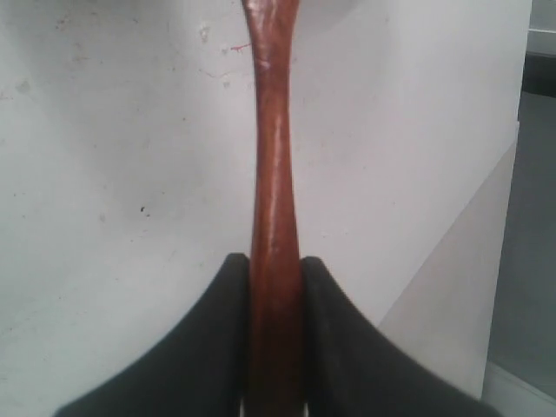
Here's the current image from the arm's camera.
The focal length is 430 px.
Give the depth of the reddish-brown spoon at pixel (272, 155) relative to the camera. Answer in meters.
Roughly 0.107 metres.

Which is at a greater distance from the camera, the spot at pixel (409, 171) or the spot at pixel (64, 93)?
The spot at pixel (409, 171).

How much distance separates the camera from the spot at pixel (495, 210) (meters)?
Roughly 0.730 metres.

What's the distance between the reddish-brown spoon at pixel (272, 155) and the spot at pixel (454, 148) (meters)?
Roughly 0.489 metres.

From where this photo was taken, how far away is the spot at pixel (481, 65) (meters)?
Roughly 0.530 metres.

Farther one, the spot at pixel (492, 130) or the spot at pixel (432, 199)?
The spot at pixel (492, 130).

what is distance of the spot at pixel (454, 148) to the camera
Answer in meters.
Roughly 0.540 metres.

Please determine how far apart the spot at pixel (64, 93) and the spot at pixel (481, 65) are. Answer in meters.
Roughly 0.494 metres.

